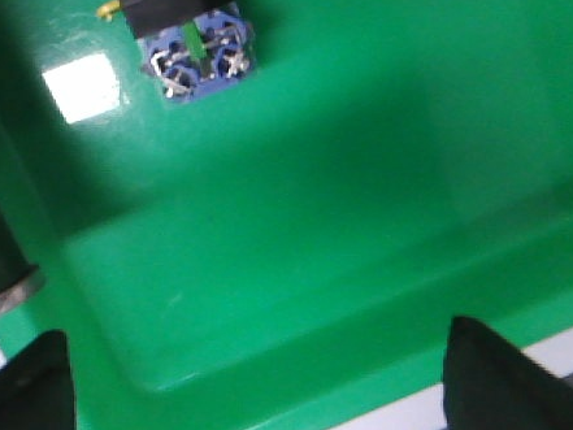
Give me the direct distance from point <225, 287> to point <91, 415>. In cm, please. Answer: 6.5 cm
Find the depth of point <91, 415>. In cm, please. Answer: 22.4 cm
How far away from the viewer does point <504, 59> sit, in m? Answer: 0.241 m
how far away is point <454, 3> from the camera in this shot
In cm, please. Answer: 23.3 cm
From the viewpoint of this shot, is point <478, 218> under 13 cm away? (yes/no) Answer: No
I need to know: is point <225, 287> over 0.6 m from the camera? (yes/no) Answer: No
